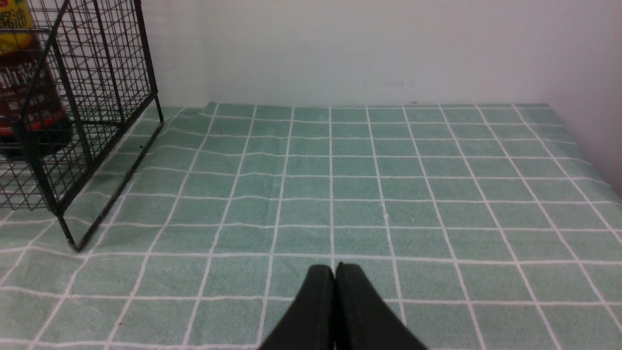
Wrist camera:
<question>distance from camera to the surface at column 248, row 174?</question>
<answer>50.2cm.</answer>
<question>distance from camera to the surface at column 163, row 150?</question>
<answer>54.5cm.</answer>
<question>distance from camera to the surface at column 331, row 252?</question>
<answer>40.0cm.</answer>
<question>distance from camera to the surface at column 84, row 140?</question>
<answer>43.9cm.</answer>
